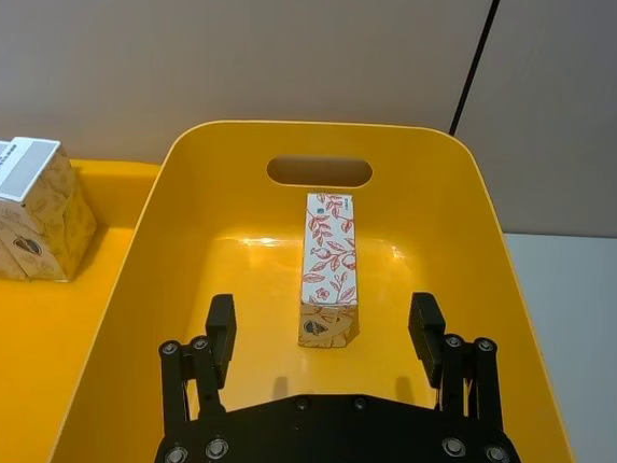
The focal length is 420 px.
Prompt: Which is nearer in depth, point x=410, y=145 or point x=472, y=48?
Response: point x=472, y=48

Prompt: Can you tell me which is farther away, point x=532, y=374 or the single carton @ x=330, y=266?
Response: the single carton @ x=330, y=266

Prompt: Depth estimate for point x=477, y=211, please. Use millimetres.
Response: approximately 267 millimetres

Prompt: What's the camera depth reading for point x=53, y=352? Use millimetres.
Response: approximately 306 millimetres

